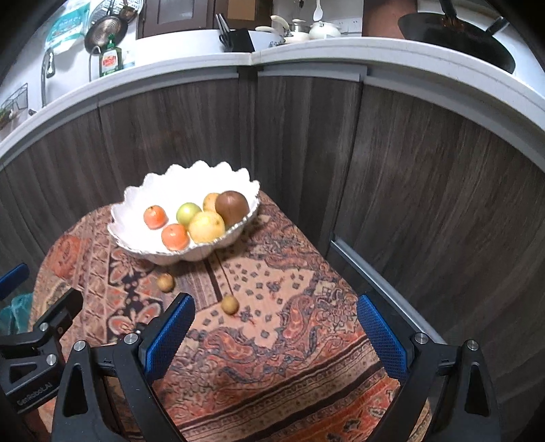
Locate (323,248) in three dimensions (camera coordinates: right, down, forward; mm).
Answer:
(114, 34, 488)

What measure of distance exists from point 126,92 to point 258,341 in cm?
60.7

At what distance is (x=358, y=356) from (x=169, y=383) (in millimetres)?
220

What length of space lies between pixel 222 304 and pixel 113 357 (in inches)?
7.91

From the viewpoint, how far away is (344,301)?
0.264m

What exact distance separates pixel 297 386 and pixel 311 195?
37.7 centimetres

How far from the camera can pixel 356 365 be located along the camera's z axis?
19.2cm

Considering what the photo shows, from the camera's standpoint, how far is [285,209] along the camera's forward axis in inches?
22.87

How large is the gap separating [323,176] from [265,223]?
0.491ft

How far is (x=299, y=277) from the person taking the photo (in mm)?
297

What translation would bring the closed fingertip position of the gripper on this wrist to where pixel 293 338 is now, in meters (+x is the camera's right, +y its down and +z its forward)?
(0.020, 0.087, 0.099)

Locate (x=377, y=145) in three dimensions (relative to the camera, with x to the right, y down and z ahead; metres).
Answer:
(0.157, -0.135, 0.274)

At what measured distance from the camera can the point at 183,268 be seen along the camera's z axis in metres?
0.304

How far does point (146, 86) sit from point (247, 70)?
284mm

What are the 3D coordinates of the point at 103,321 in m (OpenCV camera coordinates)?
(-0.252, 0.128, 0.212)

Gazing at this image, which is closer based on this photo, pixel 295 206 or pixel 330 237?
pixel 330 237

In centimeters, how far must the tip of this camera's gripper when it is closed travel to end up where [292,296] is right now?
15.1

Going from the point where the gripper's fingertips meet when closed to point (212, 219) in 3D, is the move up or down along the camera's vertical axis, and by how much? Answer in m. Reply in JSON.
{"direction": "up", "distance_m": 0.058}

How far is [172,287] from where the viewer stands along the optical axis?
27.5 centimetres

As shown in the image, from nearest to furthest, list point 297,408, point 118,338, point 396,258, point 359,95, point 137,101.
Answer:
point 297,408, point 118,338, point 359,95, point 396,258, point 137,101

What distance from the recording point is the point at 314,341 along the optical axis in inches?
8.81

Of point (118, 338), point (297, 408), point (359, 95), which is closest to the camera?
point (297, 408)

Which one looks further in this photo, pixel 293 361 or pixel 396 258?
pixel 396 258

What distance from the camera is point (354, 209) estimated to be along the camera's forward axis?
14.47 inches

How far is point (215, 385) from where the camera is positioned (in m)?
0.179

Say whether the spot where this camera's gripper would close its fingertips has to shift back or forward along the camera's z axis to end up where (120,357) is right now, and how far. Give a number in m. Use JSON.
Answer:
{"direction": "back", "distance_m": 0.078}
